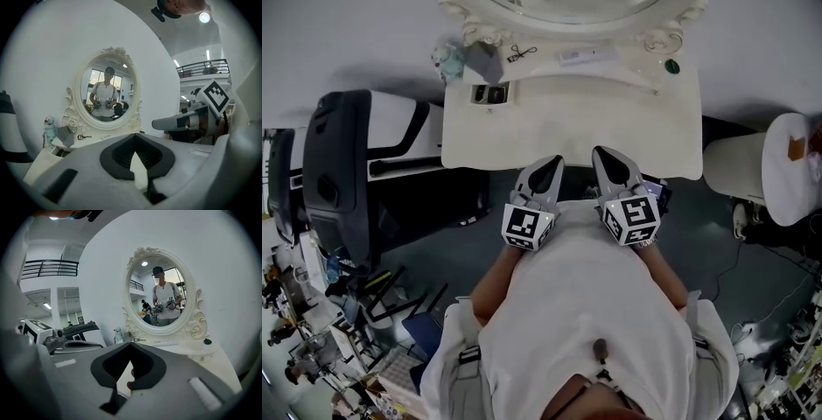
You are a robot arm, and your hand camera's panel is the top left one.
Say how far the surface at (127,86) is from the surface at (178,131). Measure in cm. about 53.7 cm
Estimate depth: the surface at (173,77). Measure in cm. about 110.9 cm
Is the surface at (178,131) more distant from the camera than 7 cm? yes
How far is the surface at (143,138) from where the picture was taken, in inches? about 3.3 in
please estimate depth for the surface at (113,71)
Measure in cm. about 49.0 cm
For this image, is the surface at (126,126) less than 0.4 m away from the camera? no
